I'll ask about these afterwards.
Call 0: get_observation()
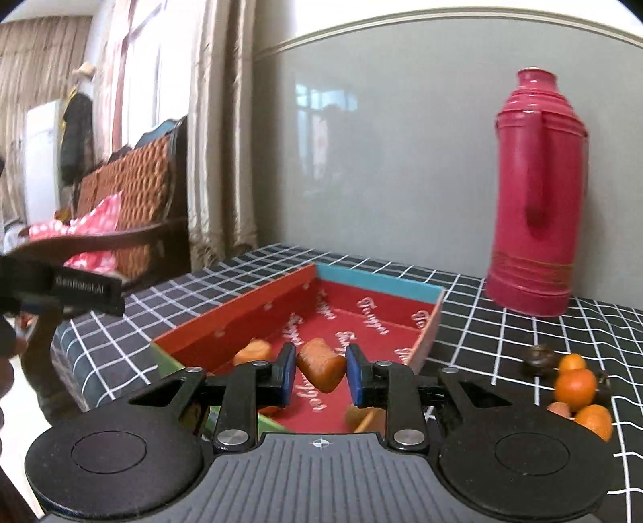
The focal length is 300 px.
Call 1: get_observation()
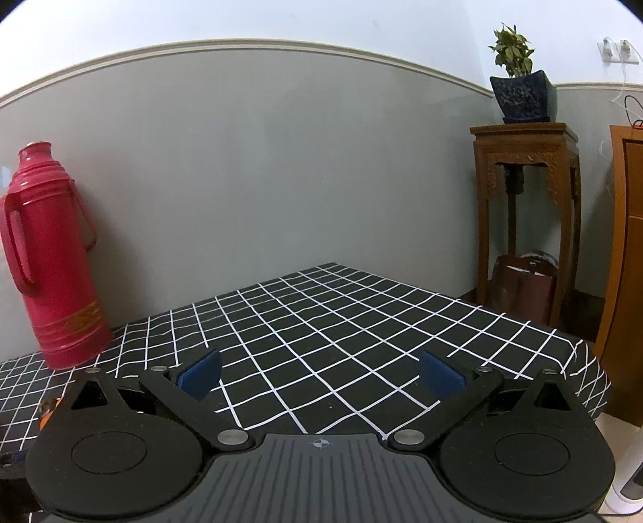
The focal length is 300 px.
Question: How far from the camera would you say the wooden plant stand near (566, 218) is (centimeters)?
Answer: roughly 59.4cm

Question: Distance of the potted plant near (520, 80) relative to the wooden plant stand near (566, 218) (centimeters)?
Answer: roughly 42.3cm

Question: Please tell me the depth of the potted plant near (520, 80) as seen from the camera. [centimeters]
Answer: roughly 58.5cm

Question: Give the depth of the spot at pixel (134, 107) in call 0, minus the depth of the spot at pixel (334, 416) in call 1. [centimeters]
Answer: 107.2cm

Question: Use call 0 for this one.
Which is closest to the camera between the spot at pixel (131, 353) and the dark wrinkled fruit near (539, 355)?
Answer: the dark wrinkled fruit near (539, 355)

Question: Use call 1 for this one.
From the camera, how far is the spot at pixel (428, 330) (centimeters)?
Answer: roughly 34.7cm

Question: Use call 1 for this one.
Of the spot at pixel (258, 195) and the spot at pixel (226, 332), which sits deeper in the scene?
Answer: the spot at pixel (258, 195)

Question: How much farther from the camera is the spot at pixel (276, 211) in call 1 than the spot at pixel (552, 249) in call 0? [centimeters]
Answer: 30.8cm

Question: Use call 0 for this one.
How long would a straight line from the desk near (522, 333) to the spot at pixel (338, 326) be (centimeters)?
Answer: roughly 23.4cm

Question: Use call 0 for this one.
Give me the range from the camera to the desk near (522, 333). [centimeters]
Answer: roughly 30.8cm

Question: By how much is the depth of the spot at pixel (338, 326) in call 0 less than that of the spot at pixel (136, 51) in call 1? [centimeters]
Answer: 5.4cm

